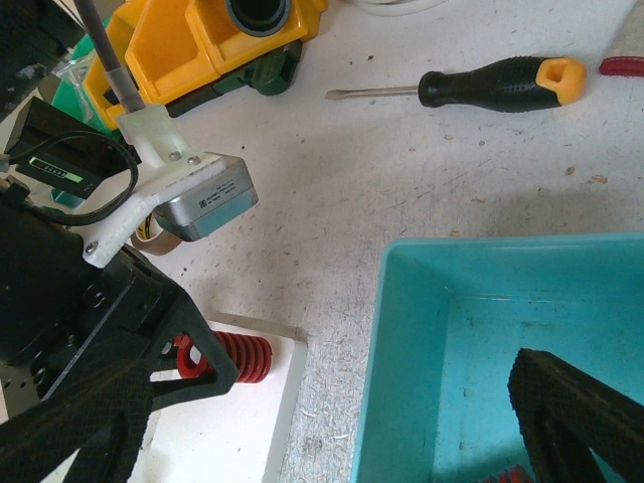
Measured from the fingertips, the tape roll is 35 cm away.
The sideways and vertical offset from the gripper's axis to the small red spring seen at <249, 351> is 5 cm to the left and 10 cm down.
